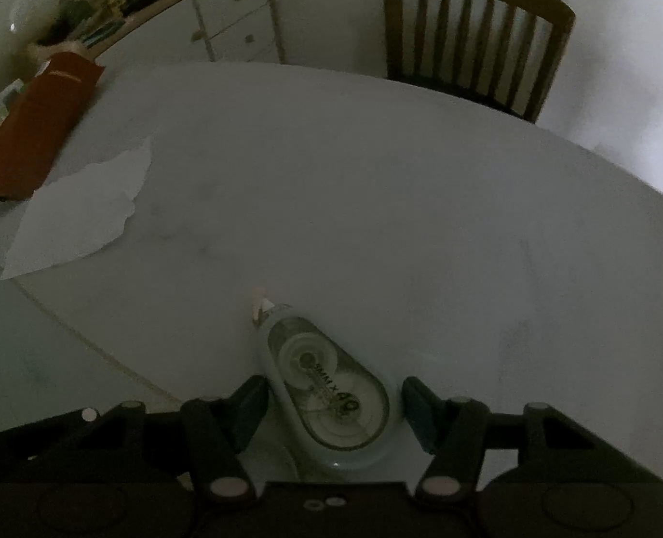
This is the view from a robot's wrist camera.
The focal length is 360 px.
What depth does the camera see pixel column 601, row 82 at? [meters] Approximately 0.633 m.
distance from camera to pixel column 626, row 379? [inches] Roughly 6.0 in from the viewpoint.
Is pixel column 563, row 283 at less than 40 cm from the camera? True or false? true
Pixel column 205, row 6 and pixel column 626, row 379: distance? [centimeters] 93.1 cm
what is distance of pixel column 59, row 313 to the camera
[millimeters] Roughly 205 mm from the viewpoint.
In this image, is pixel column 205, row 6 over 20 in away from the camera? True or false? true
